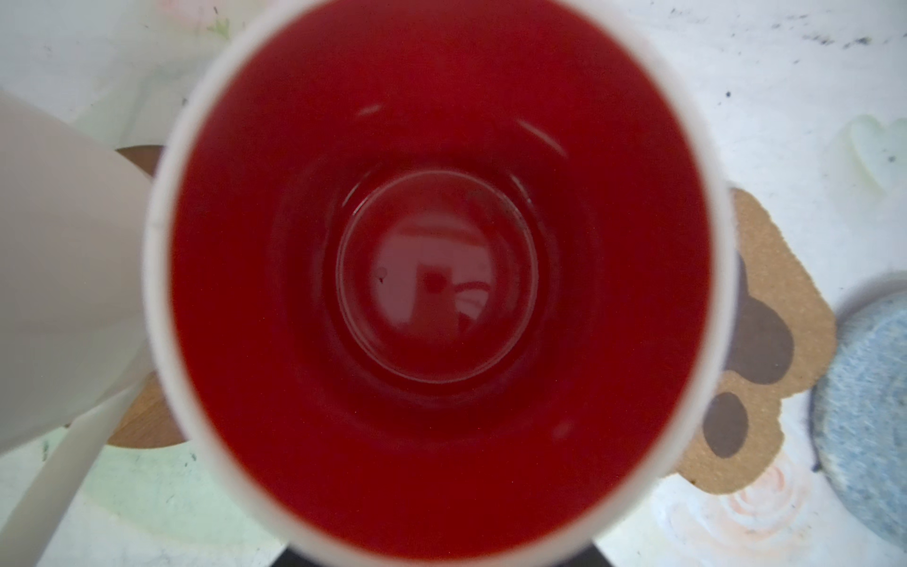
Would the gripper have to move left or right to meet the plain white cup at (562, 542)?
Right.
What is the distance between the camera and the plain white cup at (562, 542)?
4.5 centimeters.
